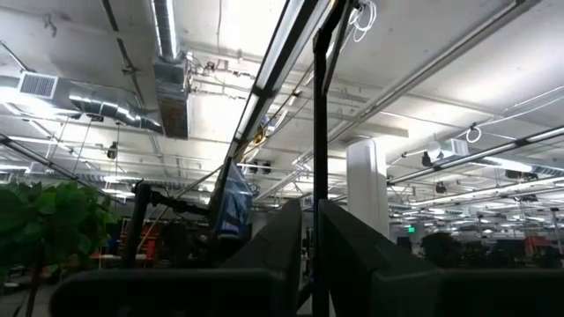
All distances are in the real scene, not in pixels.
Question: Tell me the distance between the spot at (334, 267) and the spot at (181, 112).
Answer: ~358.3cm

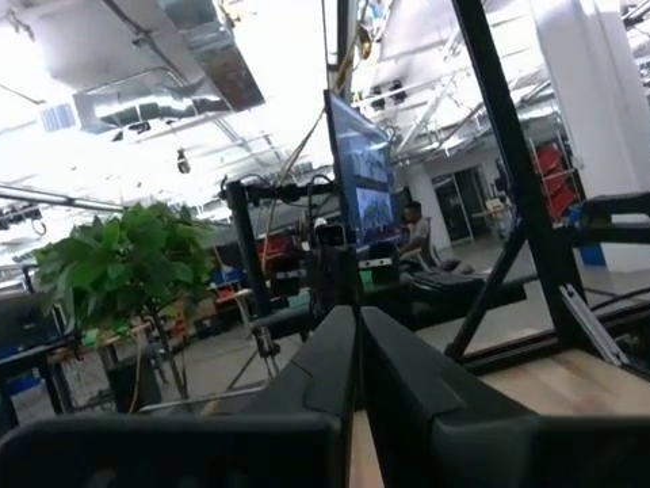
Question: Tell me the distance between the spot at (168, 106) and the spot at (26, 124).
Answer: ~114.5cm

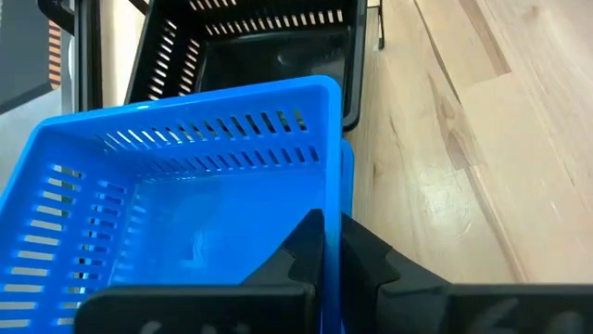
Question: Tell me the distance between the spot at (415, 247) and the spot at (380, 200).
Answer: ~4.5cm

